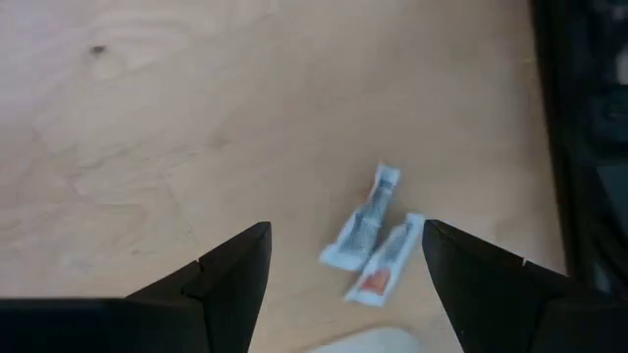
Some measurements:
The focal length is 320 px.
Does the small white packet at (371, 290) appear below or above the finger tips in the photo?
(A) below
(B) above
(A) below

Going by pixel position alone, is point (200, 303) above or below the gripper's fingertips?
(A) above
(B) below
(B) below

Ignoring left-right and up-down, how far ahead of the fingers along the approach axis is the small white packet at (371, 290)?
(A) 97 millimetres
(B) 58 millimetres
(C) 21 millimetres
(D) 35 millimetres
(B) 58 millimetres

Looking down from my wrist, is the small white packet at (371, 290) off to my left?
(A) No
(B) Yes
(A) No

